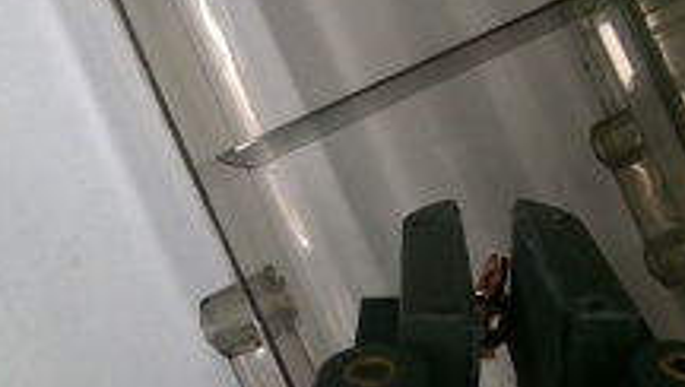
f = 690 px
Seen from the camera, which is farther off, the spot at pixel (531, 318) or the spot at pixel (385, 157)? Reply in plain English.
Between the spot at pixel (385, 157) and the spot at pixel (531, 318), the one that lies farther from the camera is the spot at pixel (385, 157).

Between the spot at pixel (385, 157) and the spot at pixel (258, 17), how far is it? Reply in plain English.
Measured point to point, the spot at pixel (258, 17) and the spot at pixel (385, 157) are 42 mm apart.

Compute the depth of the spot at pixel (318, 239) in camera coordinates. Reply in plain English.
From the viewpoint of this photo, the spot at pixel (318, 239) is 155 mm away.

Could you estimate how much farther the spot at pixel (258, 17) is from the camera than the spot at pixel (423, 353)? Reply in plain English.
The spot at pixel (258, 17) is farther from the camera than the spot at pixel (423, 353) by 85 mm.

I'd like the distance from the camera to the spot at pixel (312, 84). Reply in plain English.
In camera coordinates, the spot at pixel (312, 84) has a depth of 156 mm.

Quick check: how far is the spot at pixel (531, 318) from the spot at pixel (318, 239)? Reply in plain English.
The spot at pixel (531, 318) and the spot at pixel (318, 239) sit about 76 mm from each other.

